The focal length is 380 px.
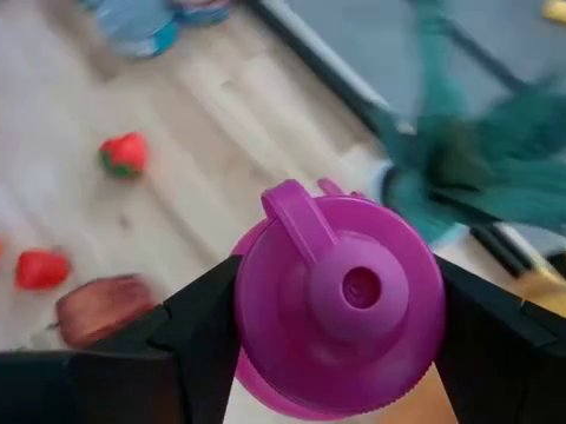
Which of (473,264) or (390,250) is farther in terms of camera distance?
(473,264)

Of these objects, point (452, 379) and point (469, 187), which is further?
point (469, 187)

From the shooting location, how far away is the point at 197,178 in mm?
425

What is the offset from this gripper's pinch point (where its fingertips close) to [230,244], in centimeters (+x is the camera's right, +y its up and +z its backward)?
(-7.0, -1.5, -29.1)

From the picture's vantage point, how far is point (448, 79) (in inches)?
9.73

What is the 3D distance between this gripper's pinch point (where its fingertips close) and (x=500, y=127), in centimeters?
20.3

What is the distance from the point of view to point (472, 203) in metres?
0.250

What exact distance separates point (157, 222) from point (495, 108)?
32.4 cm

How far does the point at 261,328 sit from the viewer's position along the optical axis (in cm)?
8.1

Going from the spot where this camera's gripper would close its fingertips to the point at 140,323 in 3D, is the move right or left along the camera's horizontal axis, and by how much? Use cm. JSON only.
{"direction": "left", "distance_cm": 4.1}

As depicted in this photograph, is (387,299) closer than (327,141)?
Yes

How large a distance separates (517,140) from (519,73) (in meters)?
1.559

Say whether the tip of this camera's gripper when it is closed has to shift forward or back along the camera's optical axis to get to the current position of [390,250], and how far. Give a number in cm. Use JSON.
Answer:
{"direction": "back", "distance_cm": 2.3}

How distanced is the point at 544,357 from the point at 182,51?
1.671 ft

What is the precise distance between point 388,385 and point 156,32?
47.8 centimetres

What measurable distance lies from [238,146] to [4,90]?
0.928 feet

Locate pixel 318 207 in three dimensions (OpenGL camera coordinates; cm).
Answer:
(0.8, 0.1, -8.7)

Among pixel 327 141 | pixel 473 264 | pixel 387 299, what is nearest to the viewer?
pixel 387 299

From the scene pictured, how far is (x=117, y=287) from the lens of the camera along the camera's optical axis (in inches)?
13.19

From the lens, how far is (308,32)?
478 millimetres

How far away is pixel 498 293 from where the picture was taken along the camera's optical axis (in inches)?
3.02

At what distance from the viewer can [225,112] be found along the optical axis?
45.4cm

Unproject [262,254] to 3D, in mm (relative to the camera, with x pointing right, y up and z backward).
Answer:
(-4, -9, -85)

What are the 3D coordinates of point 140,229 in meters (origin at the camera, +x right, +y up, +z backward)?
(-0.146, -0.018, -0.405)

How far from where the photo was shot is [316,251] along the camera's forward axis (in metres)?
0.080

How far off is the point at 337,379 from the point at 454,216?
0.231 metres

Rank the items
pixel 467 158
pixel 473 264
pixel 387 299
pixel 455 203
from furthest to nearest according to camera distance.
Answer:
pixel 473 264 > pixel 455 203 > pixel 467 158 > pixel 387 299
